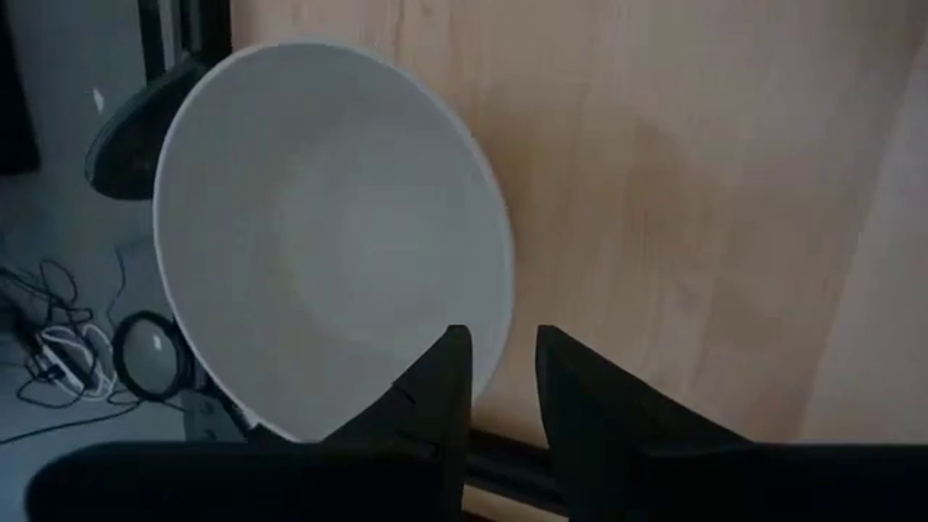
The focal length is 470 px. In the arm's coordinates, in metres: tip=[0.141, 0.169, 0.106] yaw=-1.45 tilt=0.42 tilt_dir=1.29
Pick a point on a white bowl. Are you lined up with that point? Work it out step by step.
White bowl: pixel (334, 237)
Going straight down, the gripper lands at: (588, 262)
Gap right in the picture ≈ -0.137 m
Gap up in the picture ≈ 0.007 m
Picture right, in the arm's axes = (cos(yaw), sin(yaw)) = (cos(-1.45), sin(-1.45)) = (0.121, -0.993)
Picture up, in the arm's axes = (-sin(yaw), cos(yaw)) = (0.993, 0.121)
Move = gap right * picture right + gap up * picture up = -0.137 * (0.121, -0.993) + 0.007 * (0.993, 0.121) = (-0.010, 0.137) m
Target = tip + move = (0.141, 0.169) + (-0.010, 0.137) = (0.131, 0.306) m
Distance to move = sqrt((-0.010)^2 + 0.137^2) = 0.137 m
Lined up (within 0.02 m)? 0.137 >= 0.02, so no
